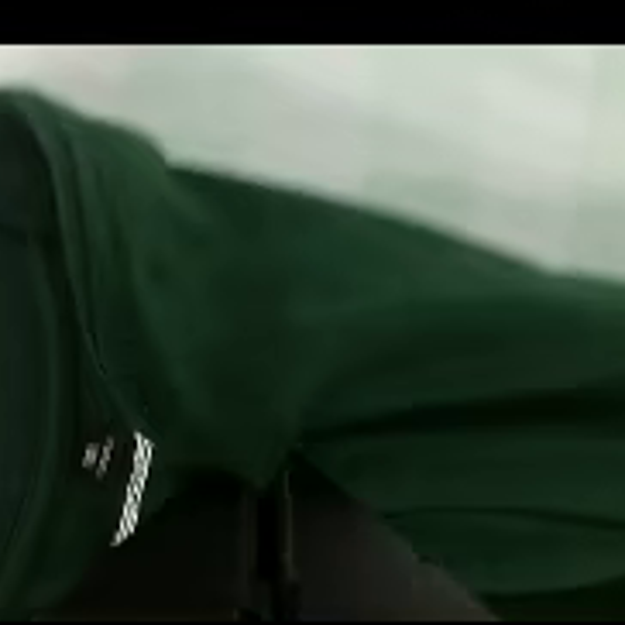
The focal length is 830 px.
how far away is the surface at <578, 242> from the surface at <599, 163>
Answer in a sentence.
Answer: It's about 2.6 cm.
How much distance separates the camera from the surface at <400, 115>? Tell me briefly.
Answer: 25.2 cm or so.
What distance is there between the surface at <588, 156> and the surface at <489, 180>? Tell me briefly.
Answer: Best guess: 3.6 cm.
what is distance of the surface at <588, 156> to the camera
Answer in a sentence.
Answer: The depth is 27.4 cm.
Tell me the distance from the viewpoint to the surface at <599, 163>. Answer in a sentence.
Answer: It's about 27.5 cm away.
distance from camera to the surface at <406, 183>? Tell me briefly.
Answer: 25.7 cm or so.
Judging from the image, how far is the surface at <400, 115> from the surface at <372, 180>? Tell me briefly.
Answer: Just about 2.1 cm.
